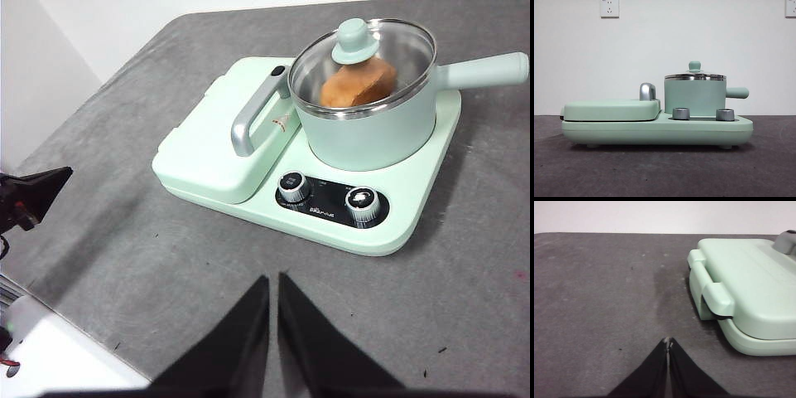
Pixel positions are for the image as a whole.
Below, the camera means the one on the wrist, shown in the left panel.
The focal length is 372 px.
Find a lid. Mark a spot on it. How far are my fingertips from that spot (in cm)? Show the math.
Where the fingertips would meet: pixel (274, 287), depth ≈ 12.3 cm
Lid: pixel (356, 50), depth ≈ 37.9 cm
Forward = object depth - fingertip depth = 37.9 - 12.3 = 25.6 cm
Right of the fingertips ≈ 8.5 cm
Down from the fingertips ≈ -17.9 cm
Straight-line distance = √(forward² + right² + down²) = √(25.6² + 8.5² + (-17.9)²) = 32.4 cm
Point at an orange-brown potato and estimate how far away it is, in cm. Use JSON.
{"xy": [358, 82], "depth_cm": 40.0}
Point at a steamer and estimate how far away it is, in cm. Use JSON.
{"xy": [369, 124], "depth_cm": 37.1}
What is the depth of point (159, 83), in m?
0.844
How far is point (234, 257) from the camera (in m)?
0.480
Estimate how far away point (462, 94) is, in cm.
52.2
